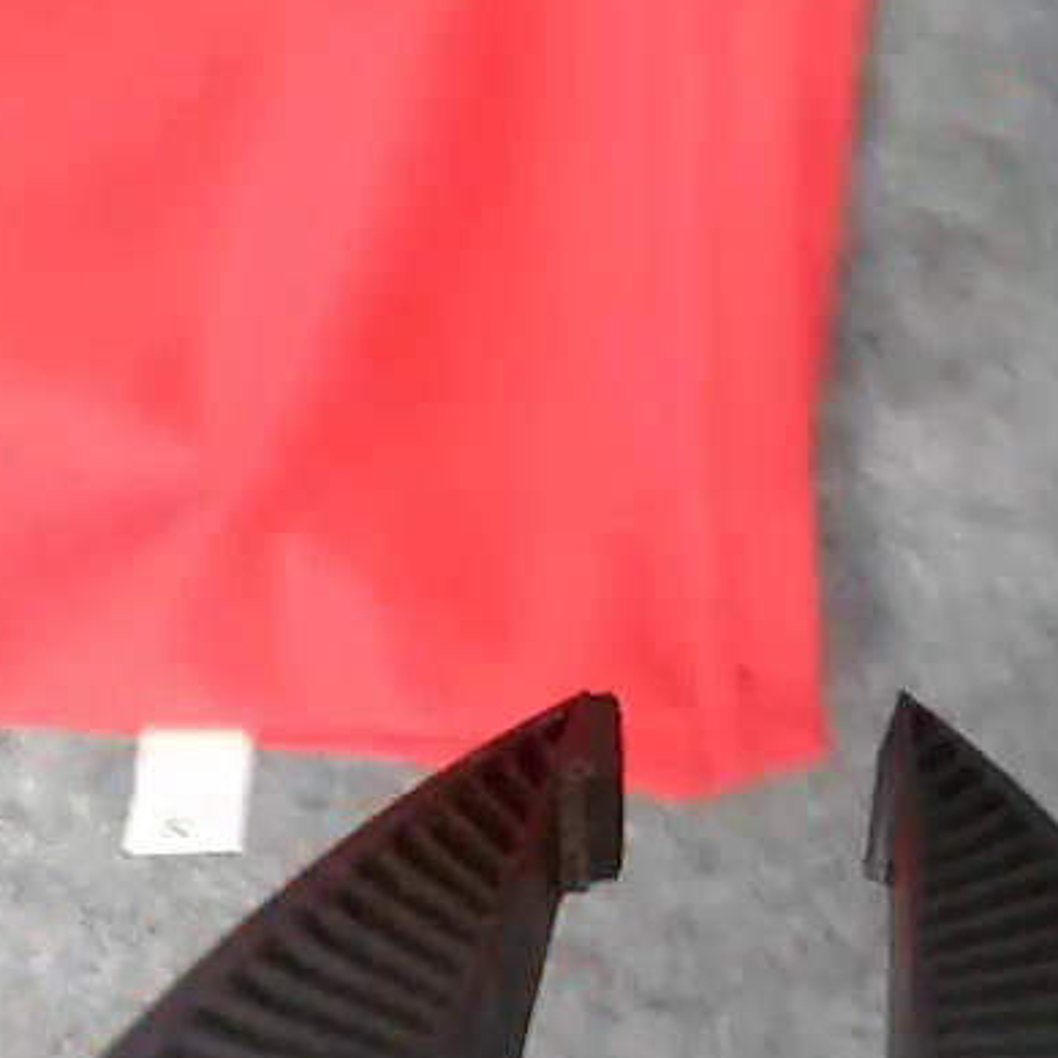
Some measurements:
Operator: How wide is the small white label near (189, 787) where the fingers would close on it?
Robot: The estimated width of the small white label near (189, 787) is 0.7 inches.
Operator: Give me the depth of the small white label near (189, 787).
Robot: From where the picture was taken, the small white label near (189, 787) is about 7.4 inches away.
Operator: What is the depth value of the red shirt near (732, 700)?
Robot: The estimated depth of the red shirt near (732, 700) from the camera is 7.1 inches.
